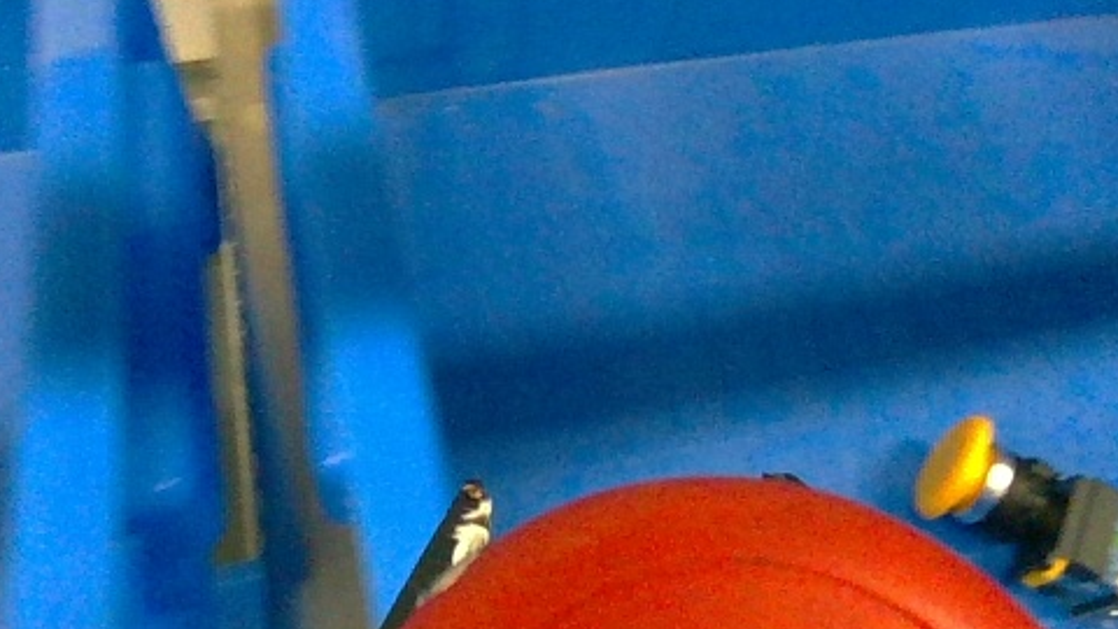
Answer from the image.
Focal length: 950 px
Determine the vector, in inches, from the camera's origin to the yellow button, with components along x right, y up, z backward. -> (5.3, -2.1, -12.1)
